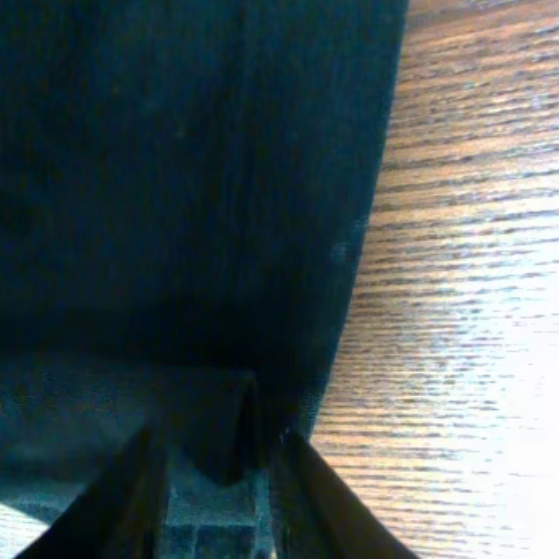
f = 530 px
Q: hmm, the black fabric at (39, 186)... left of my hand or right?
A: left
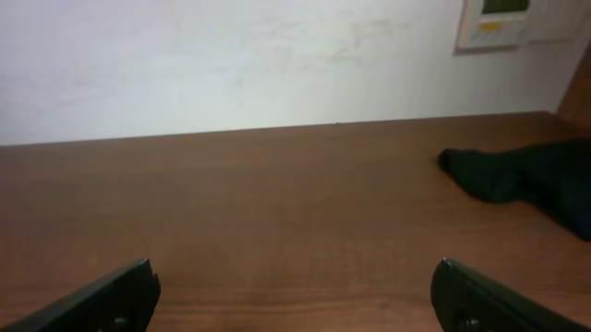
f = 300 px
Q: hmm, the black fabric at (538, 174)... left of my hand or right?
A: right
